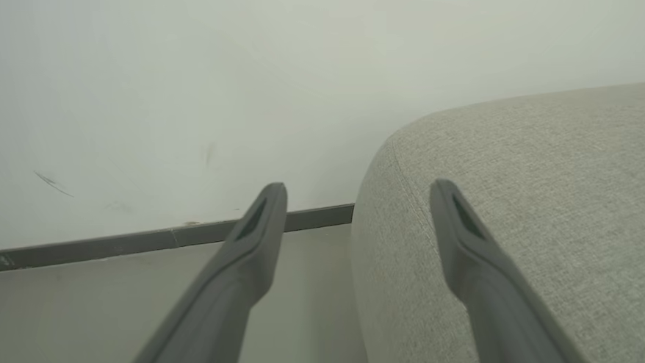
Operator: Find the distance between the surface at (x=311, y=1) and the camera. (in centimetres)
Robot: ~51.8 centimetres
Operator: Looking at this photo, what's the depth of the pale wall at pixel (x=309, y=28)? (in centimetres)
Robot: ~53.7 centimetres
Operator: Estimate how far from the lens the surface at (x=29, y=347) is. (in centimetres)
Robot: ~55.4 centimetres
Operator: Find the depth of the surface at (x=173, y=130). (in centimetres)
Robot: ~60.5 centimetres
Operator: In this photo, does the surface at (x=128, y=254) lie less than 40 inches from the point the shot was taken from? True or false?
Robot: True
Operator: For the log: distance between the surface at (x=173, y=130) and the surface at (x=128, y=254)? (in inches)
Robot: ~11.0 inches
